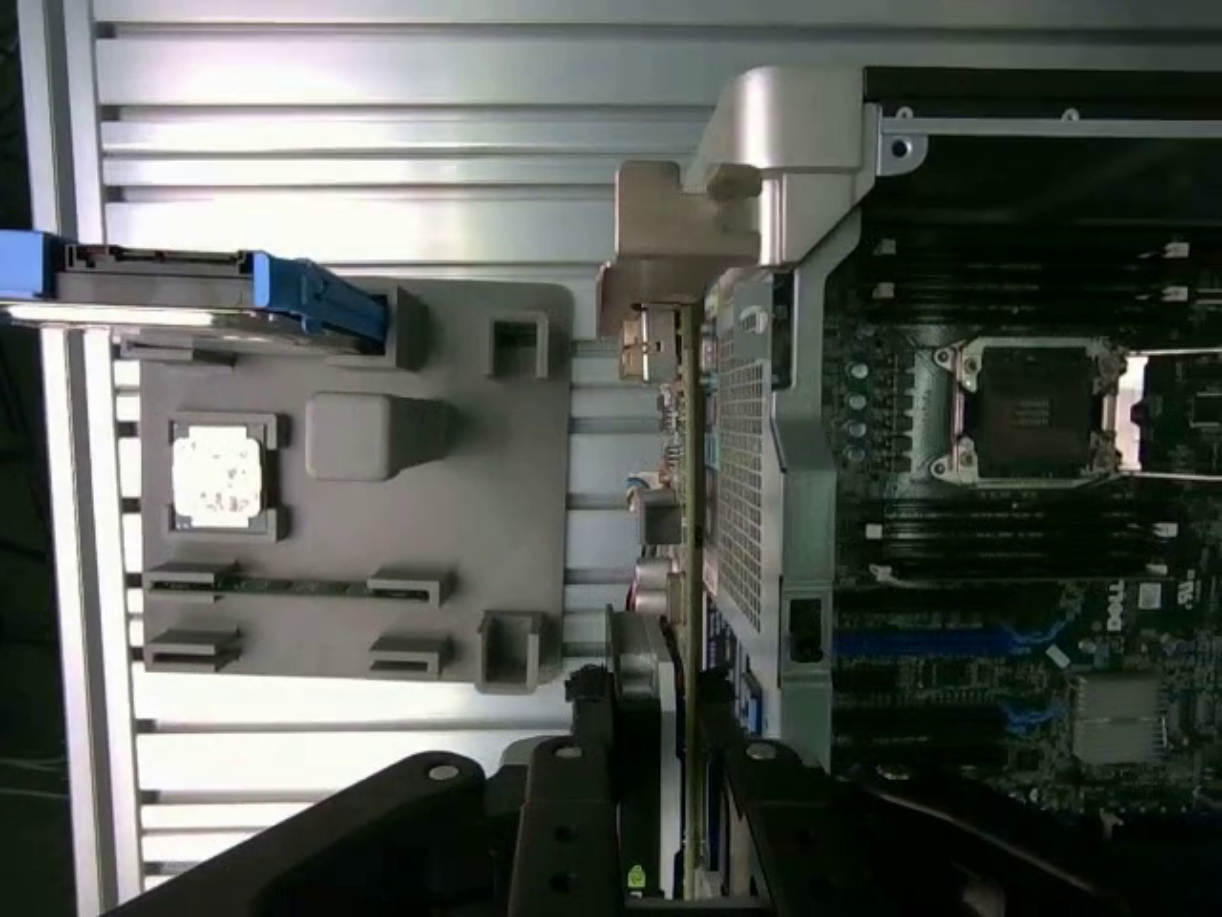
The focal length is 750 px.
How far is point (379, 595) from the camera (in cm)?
37.1
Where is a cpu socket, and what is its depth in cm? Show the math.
Pixel: (1033, 402)
Endpoints: (951, 413), (1116, 413)
Apparent span = 1116 − 951 = 165 px
Real span ≈ 8.4 cm
Distance from the camera = focal length × real span / apparent span = 750 × 8.4 / 165 = 38.2 cm
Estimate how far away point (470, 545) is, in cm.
39.2
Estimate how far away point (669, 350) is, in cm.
14.7
